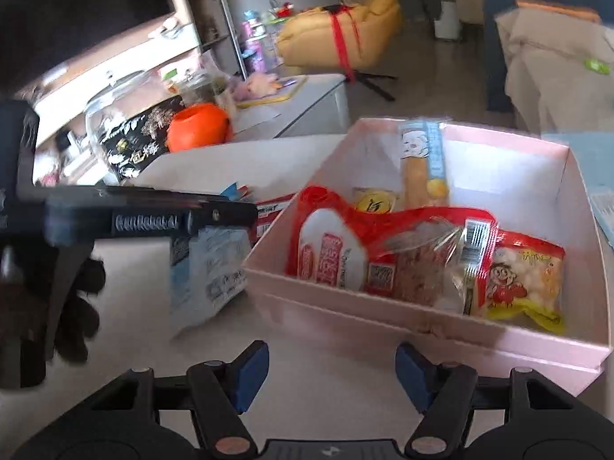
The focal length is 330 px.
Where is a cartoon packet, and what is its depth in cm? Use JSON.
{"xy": [424, 154], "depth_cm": 23.9}
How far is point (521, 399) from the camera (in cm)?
6.8
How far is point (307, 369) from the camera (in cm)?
20.1
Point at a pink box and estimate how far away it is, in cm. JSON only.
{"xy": [523, 178], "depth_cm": 25.2}
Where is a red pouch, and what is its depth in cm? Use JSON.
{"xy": [347, 257], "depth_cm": 19.3}
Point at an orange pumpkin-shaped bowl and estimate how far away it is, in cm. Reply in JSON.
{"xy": [201, 124], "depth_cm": 59.9}
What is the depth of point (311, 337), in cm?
20.4
